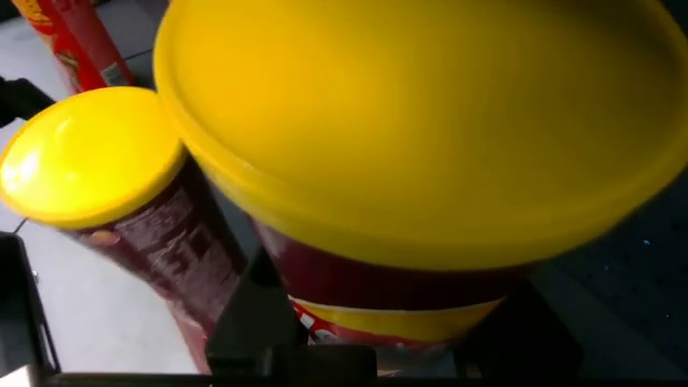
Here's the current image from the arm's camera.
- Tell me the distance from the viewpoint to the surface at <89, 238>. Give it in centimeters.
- 12.4cm
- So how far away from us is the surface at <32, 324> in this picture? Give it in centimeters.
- 41.6cm
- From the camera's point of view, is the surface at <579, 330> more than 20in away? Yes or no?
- no
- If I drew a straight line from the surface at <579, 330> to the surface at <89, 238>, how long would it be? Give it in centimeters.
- 35.5cm
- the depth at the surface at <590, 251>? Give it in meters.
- 0.301m
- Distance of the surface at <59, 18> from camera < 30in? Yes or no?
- yes
